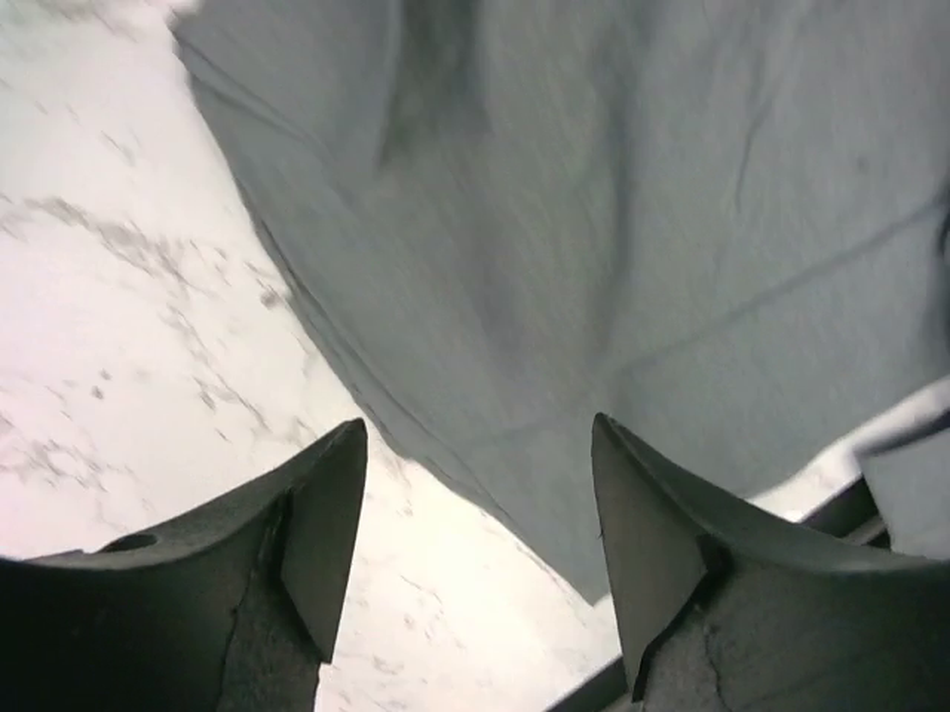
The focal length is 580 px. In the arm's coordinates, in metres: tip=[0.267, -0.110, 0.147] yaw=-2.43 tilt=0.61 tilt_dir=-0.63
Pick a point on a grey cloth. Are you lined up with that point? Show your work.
Grey cloth: at (539, 214)
Spot straight below the gripper: (526, 313)
Gap right in the picture ≈ 0.006 m
Gap up in the picture ≈ 0.047 m
Picture right, in the arm's axes = (cos(yaw), sin(yaw)) = (cos(-2.43), sin(-2.43)) = (-0.757, -0.653)
Picture up, in the arm's axes = (-sin(yaw), cos(yaw)) = (0.653, -0.757)
Move = gap right × picture right + gap up × picture up = 0.006 × (-0.757, -0.653) + 0.047 × (0.653, -0.757) = (0.026, -0.039) m
New position = tip + move = (0.267, -0.110) + (0.026, -0.039) = (0.293, -0.149) m
Distance to move = √(0.026² + (-0.039)²) = 0.047 m
Lined up (within 0.02 m)? 0.047 ≥ 0.02, so no
